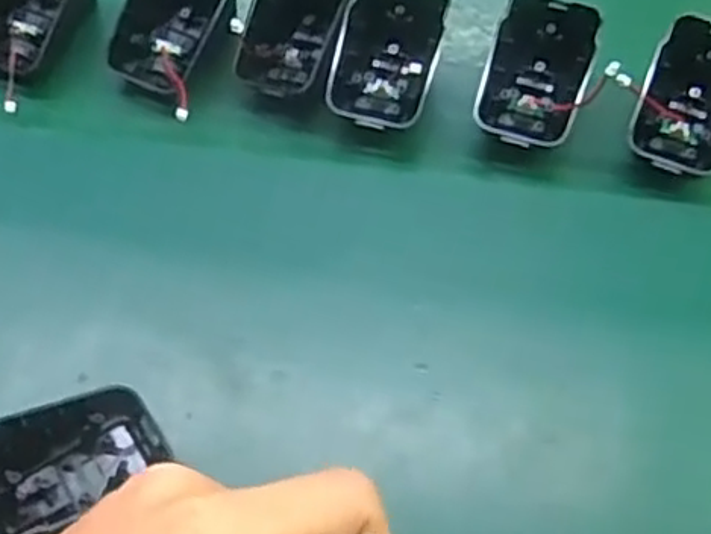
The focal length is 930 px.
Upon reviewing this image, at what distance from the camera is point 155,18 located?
1.493 ft

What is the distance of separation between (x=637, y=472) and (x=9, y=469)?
0.754ft

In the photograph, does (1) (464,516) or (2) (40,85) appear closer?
(1) (464,516)

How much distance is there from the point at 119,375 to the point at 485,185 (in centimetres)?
18.6

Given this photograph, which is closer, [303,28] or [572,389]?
[572,389]

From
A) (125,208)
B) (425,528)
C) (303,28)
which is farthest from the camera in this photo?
(303,28)

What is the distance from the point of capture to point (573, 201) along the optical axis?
16.99 inches

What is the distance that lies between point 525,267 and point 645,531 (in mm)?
132

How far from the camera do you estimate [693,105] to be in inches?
16.95

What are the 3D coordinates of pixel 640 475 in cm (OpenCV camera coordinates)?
(11.0, 8.0, 35.0)

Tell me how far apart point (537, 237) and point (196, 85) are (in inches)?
6.94

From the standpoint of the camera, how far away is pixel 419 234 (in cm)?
41.8

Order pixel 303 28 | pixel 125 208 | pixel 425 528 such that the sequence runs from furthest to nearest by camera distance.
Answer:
1. pixel 303 28
2. pixel 125 208
3. pixel 425 528

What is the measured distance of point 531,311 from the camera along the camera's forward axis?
0.41m

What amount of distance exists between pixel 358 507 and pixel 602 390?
18.7cm

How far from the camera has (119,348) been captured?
376mm

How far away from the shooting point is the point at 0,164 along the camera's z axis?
1.377 ft

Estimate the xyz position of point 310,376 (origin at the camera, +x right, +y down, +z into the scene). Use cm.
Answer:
(-1.8, 4.4, 37.0)

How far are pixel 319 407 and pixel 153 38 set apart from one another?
0.655 feet

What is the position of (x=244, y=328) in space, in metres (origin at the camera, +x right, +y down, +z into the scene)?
(-0.045, 0.026, 0.383)

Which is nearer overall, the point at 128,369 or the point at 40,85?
the point at 128,369

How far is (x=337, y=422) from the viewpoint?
0.36 meters

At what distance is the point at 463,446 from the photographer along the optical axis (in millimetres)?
356
